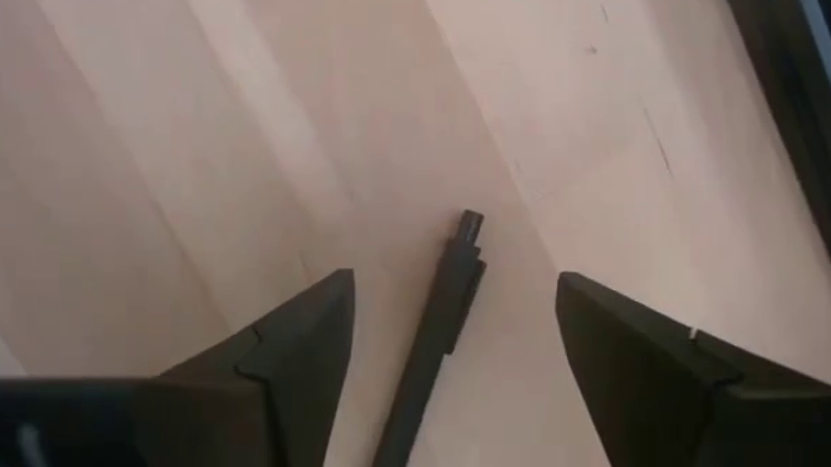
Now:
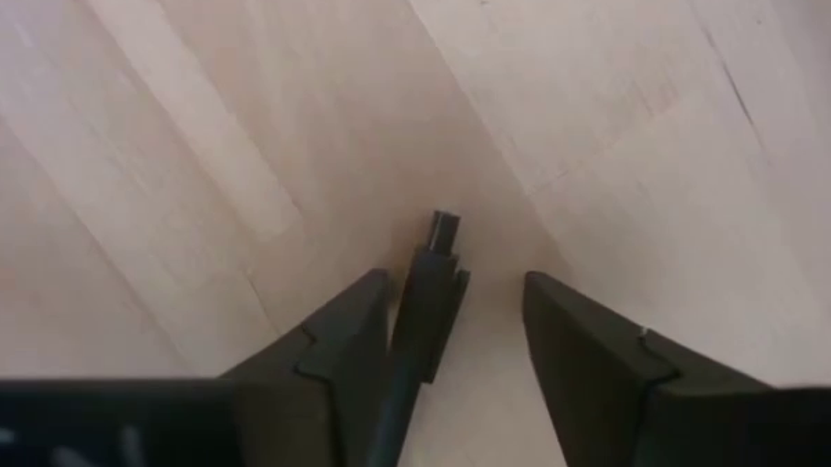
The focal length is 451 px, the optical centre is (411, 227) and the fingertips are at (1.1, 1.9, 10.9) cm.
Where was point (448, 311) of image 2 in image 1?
[468, 294]
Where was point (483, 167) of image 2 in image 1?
[496, 182]
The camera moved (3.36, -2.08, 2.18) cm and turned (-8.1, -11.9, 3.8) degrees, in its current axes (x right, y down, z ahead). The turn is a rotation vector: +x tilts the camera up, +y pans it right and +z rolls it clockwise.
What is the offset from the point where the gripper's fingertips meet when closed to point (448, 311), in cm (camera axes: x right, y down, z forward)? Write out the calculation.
In image 1: (468, 294)
Lens distortion: small
With the camera's turn undone = (468, 294) rotated by (8.1, 11.9, -3.8) degrees = (569, 224)
Parallax in x = 569 - 448 = 121 px
Pixels from centre = 569 - 411 = 158 px
Depth = (focal length * move right - pixels from centre * move ahead) / parallax = (451 * 3.36 - 158 * 2.18) / 121 = (1515.36 - 344.44) / 121 = 1170.92 / 121 = 9.7 cm
Right of the camera = (x - centre x) * depth / focal length = (448 - 411) * 9.7 / 451 = 0.8 cm
Down from the camera = (y - centre y) * depth / focal length = (311 - 227) * 9.7 / 451 = 1.8 cm
From the fingertips = (right, down, depth) - fingertips = (0.8, 1.8, 9.7) - (1.1, 1.9, 10.9) = (-0.3, -0.1, -1.2) cm
Between the fingers? yes
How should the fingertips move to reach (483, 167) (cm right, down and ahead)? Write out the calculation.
In image 1: (496, 182)
Lens distortion: small
With the camera's turn undone = (496, 182) rotated by (8.1, 11.9, -3.8) degrees = (597, 102)
Parallax in x = 597 - 483 = 114 px
Pixels from centre = 597 - 411 = 186 px
Depth = (focal length * move right - pixels from centre * move ahead) / parallax = (451 * 3.36 - 186 * 2.18) / 114 = (1515.36 - 405.48) / 114 = 1109.88 / 114 = 9.7 cm
Right of the camera = (x - centre x) * depth / focal length = (483 - 411) * 9.7 / 451 = 1.5 cm
Down from the camera = (y - centre y) * depth / focal length = (167 - 227) * 9.7 / 451 = -1.3 cm
From the fingertips = (right, down, depth) - fingertips = (1.5, -1.3, 9.7) - (1.1, 1.9, 10.9) = (0.4, -3.2, -1.2) cm
Between the fingers? no
